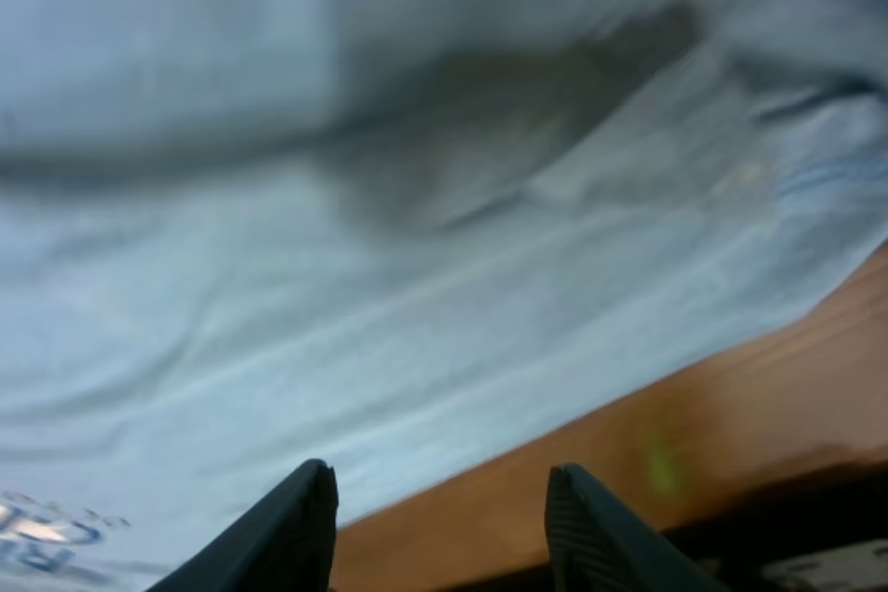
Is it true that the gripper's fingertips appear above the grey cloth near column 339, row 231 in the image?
no
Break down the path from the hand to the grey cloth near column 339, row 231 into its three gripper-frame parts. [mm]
28 mm left, 25 mm up and 72 mm forward
